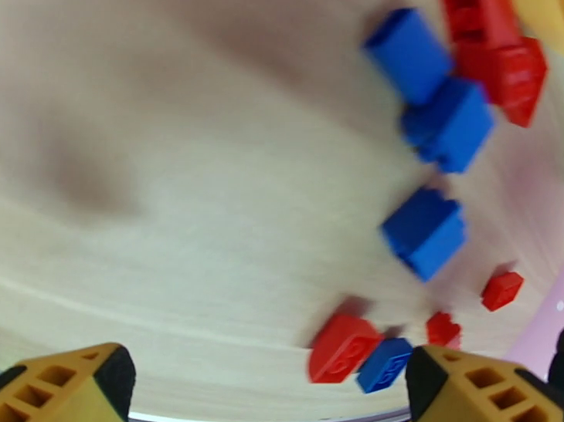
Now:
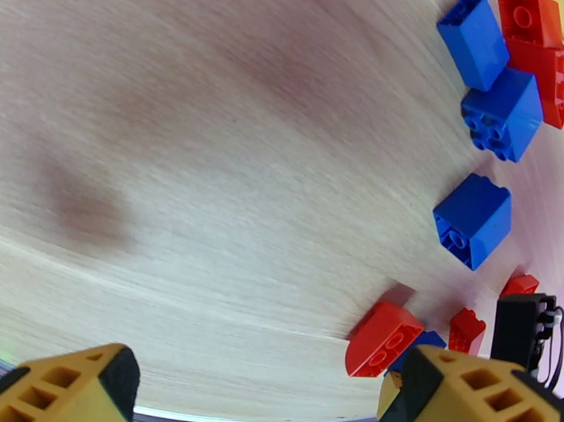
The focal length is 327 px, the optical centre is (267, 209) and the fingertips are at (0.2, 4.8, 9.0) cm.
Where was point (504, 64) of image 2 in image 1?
[447, 73]
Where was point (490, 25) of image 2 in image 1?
[423, 36]
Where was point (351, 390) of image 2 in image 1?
[328, 394]
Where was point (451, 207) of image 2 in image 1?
[397, 223]
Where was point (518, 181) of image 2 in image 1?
[481, 184]
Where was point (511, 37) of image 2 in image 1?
[458, 41]
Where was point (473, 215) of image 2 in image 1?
[418, 230]
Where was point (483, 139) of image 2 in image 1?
[424, 153]
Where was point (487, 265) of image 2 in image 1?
[455, 270]
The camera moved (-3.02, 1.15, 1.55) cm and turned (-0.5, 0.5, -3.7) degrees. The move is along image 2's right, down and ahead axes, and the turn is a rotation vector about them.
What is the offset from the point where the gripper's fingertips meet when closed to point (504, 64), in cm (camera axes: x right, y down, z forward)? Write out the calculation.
Match in image 1: (447, 73)
Lens distortion: too large to triangulate
Depth by eye ≈ 11.6 cm
Right of the camera ≈ 12.1 cm
Down from the camera ≈ -7.4 cm
Offset = (right, down, depth) − fingertips = (12.1, -7.4, 11.6) − (0.2, 4.8, 9.0) = (11.9, -12.2, 2.6) cm
Between the fingers? no
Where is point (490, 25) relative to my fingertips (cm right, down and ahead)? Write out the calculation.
Match in image 1: (423, 36)
Lens distortion: too large to triangulate
Depth by eye ≈ 10.3 cm
Right of the camera ≈ 10.5 cm
Down from the camera ≈ -8.7 cm
Offset = (right, down, depth) − fingertips = (10.5, -8.7, 10.3) − (0.2, 4.8, 9.0) = (10.3, -13.5, 1.3) cm
Between the fingers? no
